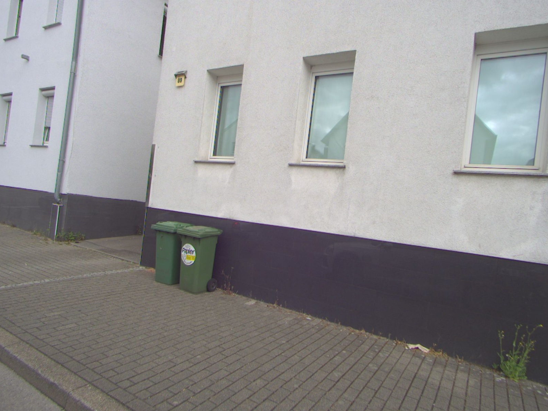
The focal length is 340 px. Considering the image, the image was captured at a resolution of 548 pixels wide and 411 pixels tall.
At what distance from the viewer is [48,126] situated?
29.6ft

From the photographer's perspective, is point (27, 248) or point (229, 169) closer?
point (229, 169)

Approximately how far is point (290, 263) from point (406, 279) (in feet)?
4.99

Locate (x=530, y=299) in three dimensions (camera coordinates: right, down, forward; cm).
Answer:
(253, 89, 322)

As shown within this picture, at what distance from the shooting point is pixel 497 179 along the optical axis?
11.5ft

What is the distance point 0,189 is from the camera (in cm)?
962

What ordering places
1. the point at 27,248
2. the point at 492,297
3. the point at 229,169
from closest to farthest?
the point at 492,297 < the point at 229,169 < the point at 27,248

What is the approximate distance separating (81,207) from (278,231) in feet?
18.9

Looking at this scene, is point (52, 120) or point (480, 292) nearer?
point (480, 292)

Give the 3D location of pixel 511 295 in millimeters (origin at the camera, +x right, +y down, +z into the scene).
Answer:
(2401, 875, 3326)

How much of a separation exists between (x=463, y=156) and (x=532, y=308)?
1.64 meters

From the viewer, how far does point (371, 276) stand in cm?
405

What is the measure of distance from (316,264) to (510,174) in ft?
7.77

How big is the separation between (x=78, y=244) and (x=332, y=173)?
20.8ft

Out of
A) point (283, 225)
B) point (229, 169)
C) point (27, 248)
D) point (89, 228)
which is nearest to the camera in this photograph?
point (283, 225)

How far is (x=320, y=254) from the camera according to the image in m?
4.43

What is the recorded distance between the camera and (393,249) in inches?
155

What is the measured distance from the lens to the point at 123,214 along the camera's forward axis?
360 inches

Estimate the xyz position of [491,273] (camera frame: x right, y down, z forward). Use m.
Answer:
(2.26, 0.68, 3.43)

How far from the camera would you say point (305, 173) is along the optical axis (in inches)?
183

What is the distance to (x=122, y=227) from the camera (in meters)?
9.13

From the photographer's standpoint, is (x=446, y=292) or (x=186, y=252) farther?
(x=186, y=252)

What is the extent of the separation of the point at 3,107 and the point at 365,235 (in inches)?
443
